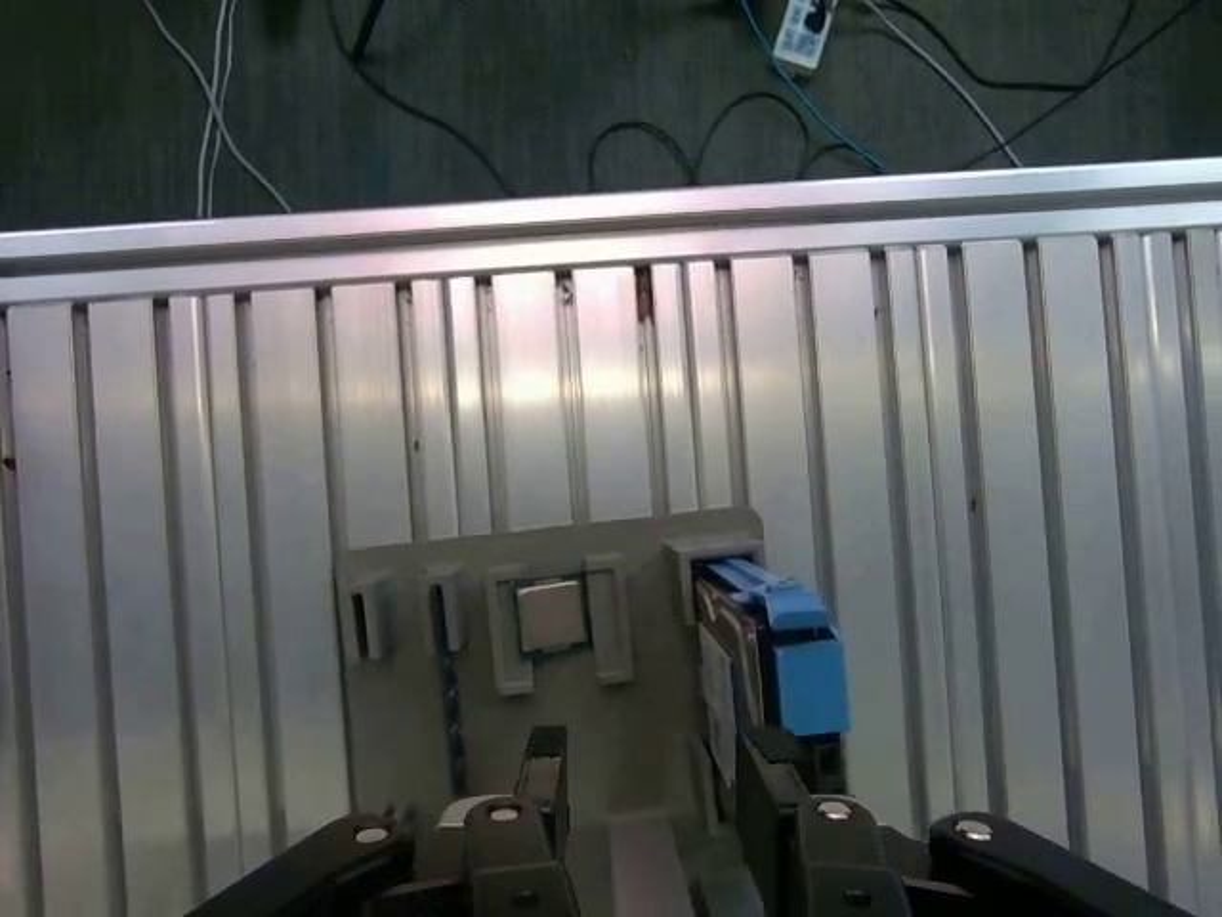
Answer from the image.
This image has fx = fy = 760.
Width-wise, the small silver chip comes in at 3.2 cm.
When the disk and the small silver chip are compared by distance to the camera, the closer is the disk.
